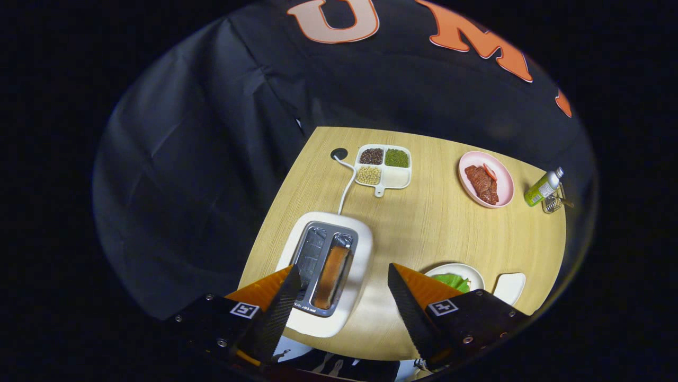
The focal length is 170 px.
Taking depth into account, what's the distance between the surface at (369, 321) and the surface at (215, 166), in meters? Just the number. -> 0.842
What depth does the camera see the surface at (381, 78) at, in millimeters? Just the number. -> 485
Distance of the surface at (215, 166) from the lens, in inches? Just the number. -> 23.6
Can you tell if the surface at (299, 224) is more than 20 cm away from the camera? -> Yes
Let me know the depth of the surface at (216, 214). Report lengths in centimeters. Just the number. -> 64.4
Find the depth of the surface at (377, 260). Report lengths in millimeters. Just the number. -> 367
